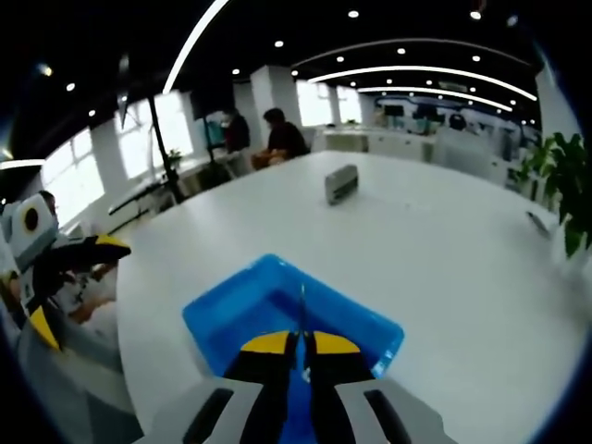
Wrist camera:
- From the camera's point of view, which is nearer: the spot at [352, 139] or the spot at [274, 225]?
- the spot at [274, 225]
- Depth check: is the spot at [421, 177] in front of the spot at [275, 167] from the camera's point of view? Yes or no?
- yes
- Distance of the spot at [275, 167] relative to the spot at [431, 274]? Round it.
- 80 cm
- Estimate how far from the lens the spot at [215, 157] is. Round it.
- 192 cm
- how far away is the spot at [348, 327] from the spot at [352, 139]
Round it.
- 315 cm
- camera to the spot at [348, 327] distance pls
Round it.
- 16 cm
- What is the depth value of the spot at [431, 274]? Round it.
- 23 cm
